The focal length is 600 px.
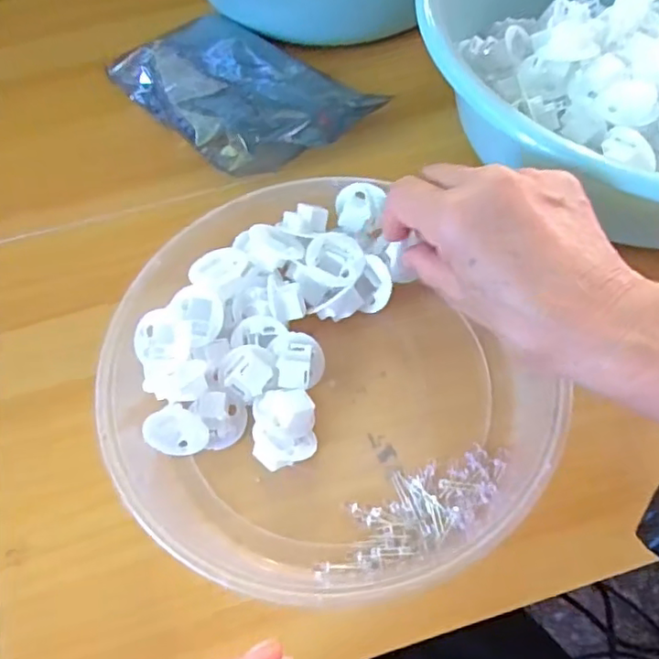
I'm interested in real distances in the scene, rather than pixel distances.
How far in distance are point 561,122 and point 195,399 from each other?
0.857 feet

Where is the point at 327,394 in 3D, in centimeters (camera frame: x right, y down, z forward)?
(-0.1, 3.6, 33.1)

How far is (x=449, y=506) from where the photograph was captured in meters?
0.289

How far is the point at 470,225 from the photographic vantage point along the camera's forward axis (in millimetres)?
248

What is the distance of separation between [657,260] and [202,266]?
0.290 metres

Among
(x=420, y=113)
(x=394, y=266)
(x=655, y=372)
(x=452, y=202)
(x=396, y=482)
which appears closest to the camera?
(x=655, y=372)

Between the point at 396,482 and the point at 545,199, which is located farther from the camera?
the point at 396,482

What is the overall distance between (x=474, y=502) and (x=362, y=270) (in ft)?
0.453

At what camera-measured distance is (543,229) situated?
0.244 meters

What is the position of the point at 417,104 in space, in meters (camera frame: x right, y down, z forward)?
(0.060, -0.152, 0.404)

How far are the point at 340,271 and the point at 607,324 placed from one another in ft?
0.494

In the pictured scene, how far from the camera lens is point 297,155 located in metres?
0.403

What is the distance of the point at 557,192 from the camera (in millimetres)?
252

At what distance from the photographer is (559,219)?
0.248m

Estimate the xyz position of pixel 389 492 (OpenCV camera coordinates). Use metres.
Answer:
(0.030, 0.083, 0.301)

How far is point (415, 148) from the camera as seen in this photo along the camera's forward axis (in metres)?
0.397

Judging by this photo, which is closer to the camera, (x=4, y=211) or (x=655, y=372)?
(x=655, y=372)

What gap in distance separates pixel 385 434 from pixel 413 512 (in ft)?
0.145

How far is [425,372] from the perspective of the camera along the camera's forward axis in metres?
0.331

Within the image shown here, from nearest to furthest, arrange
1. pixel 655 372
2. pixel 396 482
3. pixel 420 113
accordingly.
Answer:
pixel 655 372
pixel 396 482
pixel 420 113

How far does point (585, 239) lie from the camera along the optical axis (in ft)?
0.811

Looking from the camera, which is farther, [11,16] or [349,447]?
[11,16]

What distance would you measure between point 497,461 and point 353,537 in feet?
0.268
